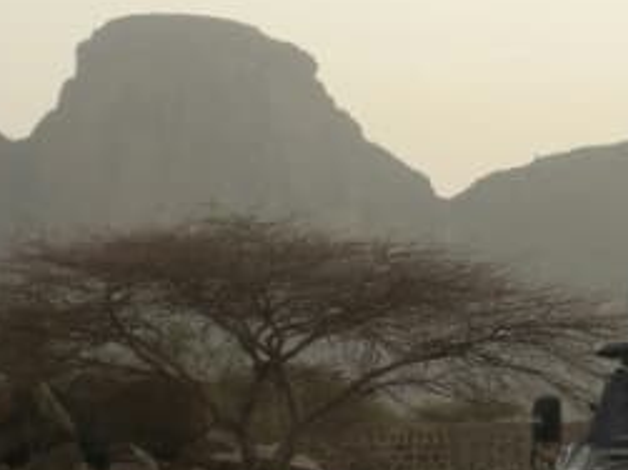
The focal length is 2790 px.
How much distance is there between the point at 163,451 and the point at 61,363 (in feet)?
8.72

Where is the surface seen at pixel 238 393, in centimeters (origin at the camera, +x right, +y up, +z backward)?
(-136, -289, -5088)

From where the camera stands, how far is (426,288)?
37.5 metres

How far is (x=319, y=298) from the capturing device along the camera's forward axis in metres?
36.5

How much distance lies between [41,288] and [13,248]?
423 cm

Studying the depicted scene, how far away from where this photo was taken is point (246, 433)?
3523 cm

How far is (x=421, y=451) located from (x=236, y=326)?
16009 mm

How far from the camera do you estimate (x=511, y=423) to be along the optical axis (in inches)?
2117

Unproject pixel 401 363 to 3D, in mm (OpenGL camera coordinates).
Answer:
(1152, -1695, -36728)

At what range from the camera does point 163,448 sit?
3805 cm

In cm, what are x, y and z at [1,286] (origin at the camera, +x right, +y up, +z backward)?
(-420, -69, -3773)

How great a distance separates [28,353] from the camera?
36175 millimetres

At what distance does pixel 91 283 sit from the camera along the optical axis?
37.1 m

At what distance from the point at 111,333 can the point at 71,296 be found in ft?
3.69

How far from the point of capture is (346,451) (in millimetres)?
51124

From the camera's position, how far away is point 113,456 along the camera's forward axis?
36.2 m

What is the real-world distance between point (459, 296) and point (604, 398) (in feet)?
79.9

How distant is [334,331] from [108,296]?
296 centimetres
